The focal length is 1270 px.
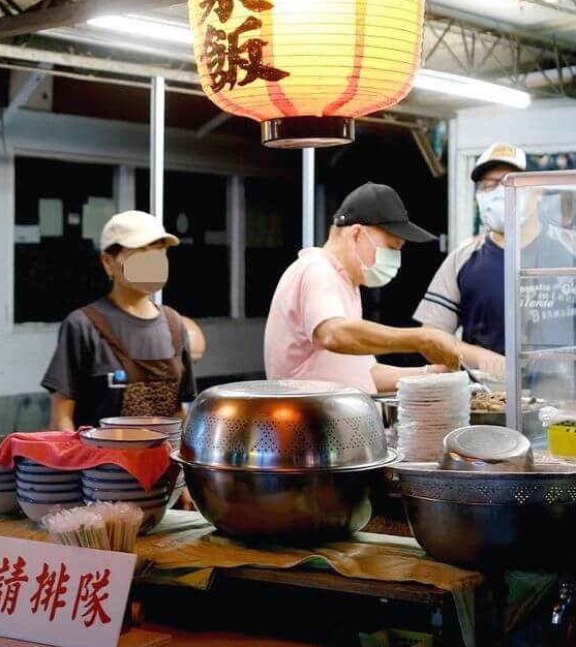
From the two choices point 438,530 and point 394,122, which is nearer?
point 438,530

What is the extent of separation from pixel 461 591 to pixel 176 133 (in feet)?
39.7

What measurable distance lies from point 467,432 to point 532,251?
14.5 ft

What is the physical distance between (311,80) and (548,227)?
181 inches

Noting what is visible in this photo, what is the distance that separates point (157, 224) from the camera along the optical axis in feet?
21.7

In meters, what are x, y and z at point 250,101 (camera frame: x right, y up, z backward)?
(-0.10, 0.62, -3.56)

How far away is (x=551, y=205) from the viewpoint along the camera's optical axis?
33.4 ft

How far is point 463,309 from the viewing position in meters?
8.14

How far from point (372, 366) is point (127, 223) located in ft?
4.94

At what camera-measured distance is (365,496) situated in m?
3.59

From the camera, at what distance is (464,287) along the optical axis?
8086 mm

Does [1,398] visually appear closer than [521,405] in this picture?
No

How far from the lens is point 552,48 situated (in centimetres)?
1392

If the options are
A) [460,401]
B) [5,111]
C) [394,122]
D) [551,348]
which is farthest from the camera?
[394,122]

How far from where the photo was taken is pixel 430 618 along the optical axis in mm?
3346

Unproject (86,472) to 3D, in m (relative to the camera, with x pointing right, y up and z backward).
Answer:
(-0.62, -0.46, -3.86)

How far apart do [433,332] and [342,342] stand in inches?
33.4

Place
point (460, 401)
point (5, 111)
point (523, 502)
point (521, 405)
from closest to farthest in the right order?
point (523, 502), point (460, 401), point (521, 405), point (5, 111)

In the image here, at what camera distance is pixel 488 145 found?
15397 millimetres

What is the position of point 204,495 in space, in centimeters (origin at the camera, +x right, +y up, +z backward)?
(-24, -49, -360)

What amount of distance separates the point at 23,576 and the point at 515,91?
10.9 metres

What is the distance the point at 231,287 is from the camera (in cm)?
1625

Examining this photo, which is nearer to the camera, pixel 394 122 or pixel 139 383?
pixel 139 383
